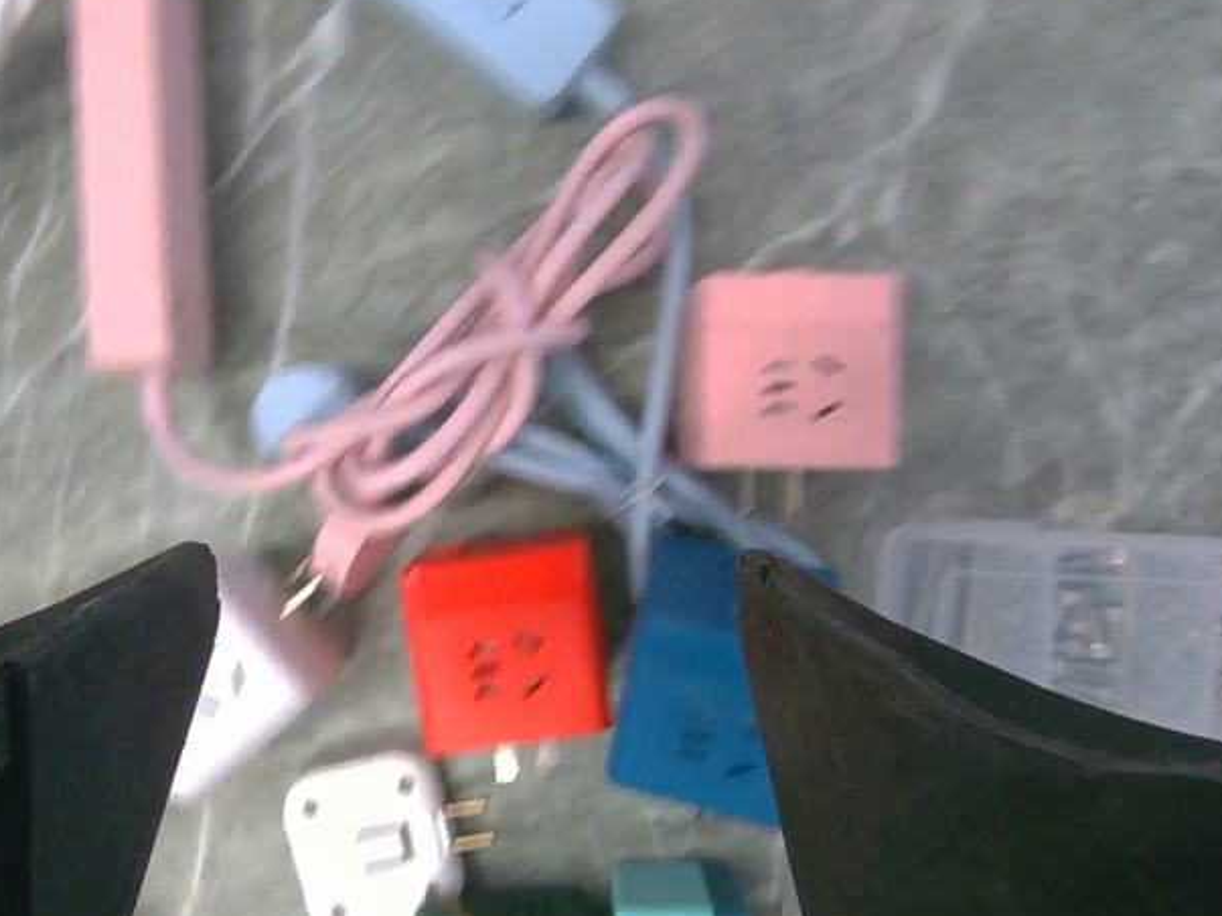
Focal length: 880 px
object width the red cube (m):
0.060
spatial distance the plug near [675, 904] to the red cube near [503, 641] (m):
0.112
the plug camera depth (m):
0.292
